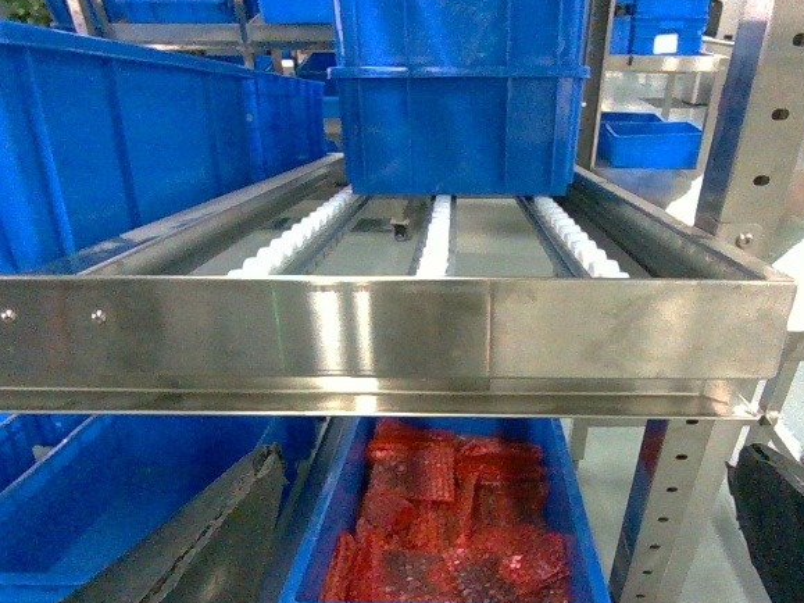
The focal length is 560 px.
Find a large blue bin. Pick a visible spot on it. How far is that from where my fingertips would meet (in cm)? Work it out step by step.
Where the fingertips would meet: at (503, 459), depth ≈ 10.1 cm
Large blue bin: at (424, 131), depth ≈ 77.6 cm
Ahead = object depth - fingertip depth = 77.6 - 10.1 = 67.5 cm
Right of the fingertips ≈ -5.0 cm
Down from the fingertips ≈ -30.5 cm
Total distance = sqrt(ahead^2 + right^2 + down^2) = sqrt(67.5^2 + (-5.0)^2 + (-30.5)^2) = 74.2 cm
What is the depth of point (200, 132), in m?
0.652
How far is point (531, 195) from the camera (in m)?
0.812
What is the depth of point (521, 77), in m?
0.737
